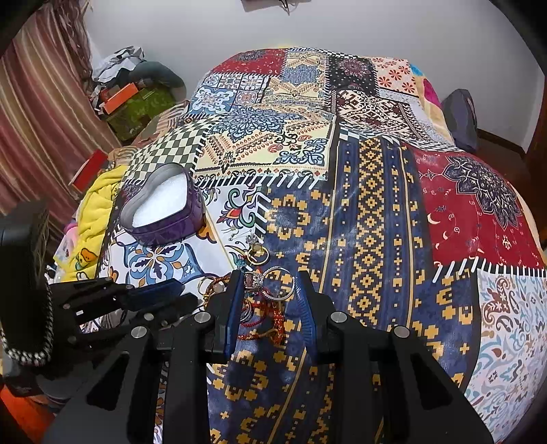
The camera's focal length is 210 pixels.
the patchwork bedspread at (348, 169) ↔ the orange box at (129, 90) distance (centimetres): 163.1
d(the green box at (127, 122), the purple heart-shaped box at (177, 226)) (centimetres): 165.6
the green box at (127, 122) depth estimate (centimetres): 123.4
